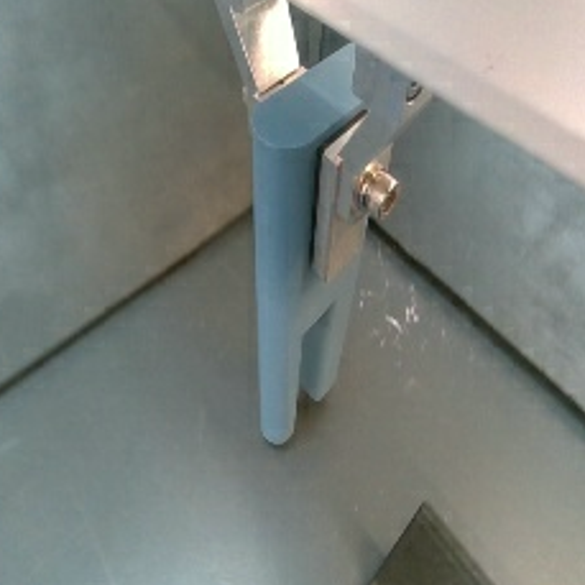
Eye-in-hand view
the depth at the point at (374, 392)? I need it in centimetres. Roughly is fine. 26 cm
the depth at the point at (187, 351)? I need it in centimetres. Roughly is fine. 27 cm
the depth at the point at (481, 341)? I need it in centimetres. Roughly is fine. 28 cm
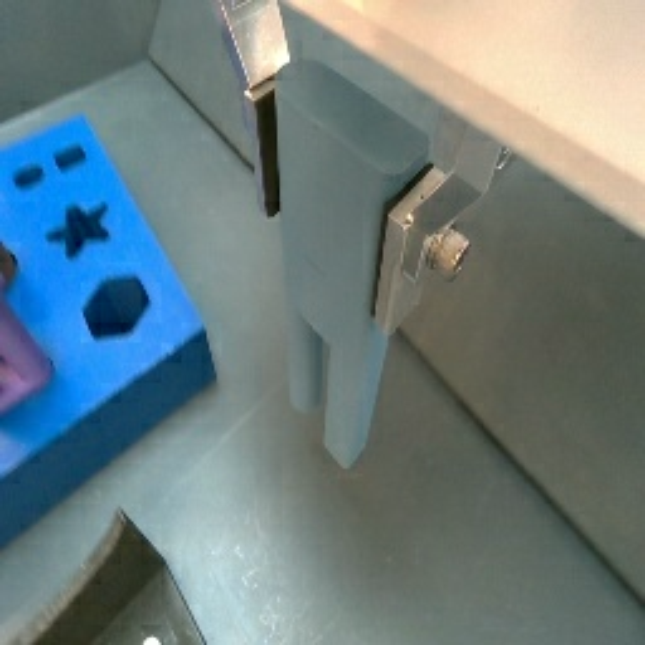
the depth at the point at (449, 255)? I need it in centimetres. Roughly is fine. 11 cm
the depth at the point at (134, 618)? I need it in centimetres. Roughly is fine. 22 cm
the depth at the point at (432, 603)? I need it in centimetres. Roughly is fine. 24 cm
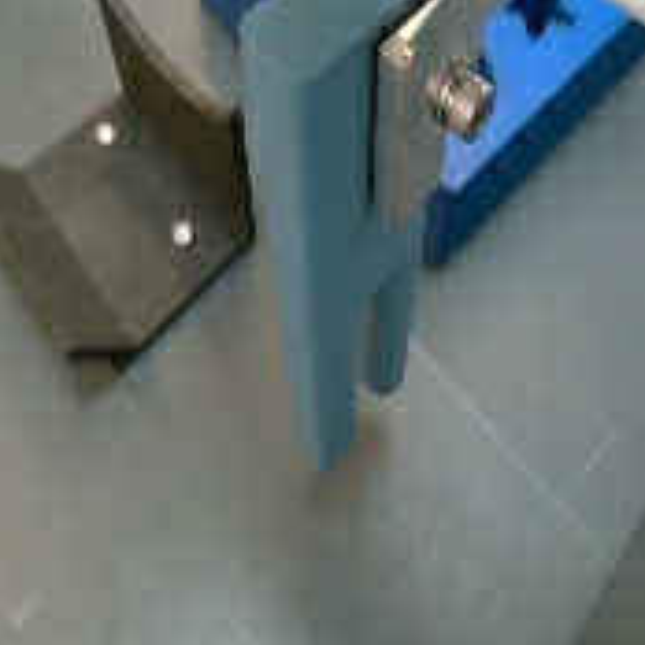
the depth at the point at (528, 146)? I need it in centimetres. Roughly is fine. 31 cm
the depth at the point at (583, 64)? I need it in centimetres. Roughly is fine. 30 cm
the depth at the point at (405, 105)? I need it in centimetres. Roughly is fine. 12 cm
